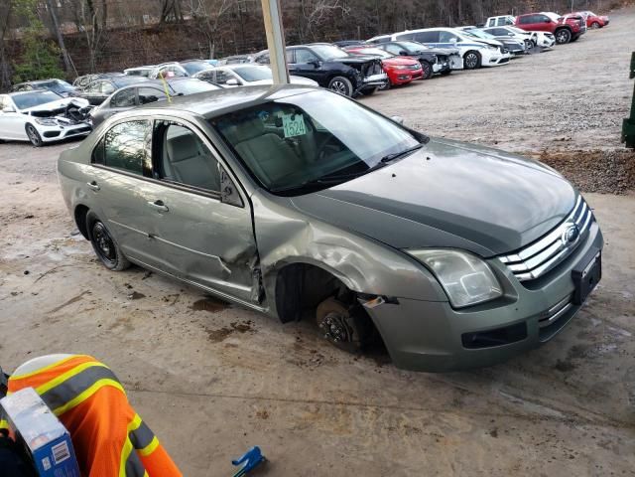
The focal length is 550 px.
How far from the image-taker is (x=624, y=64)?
15742 mm

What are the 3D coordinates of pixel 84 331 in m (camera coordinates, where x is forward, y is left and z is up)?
(4.09, 1.74, -0.69)

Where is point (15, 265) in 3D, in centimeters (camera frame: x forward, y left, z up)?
(570, 314, -28)

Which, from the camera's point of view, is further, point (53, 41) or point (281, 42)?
point (53, 41)

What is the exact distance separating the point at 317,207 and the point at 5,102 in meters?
15.1

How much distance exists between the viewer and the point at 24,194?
8.99 metres

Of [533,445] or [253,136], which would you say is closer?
[533,445]

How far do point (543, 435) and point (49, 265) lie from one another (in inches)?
191

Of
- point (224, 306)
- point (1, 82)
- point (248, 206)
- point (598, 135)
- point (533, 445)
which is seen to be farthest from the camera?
point (1, 82)

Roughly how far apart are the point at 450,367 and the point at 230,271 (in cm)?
153

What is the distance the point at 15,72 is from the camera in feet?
108

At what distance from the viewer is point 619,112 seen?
932 cm

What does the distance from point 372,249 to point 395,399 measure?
849 mm

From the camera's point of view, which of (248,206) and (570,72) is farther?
(570,72)

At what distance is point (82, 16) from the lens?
3656cm

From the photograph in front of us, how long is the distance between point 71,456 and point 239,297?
2329mm

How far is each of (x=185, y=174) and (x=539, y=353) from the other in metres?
2.51

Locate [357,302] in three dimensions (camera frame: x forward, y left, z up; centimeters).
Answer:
(307, -22, -36)

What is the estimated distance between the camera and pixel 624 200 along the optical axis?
5230mm

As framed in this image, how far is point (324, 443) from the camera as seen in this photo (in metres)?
2.69

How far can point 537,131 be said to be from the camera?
8.59 metres

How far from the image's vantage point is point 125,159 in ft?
14.0

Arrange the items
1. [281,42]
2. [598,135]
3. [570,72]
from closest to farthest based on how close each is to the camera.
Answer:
[281,42], [598,135], [570,72]
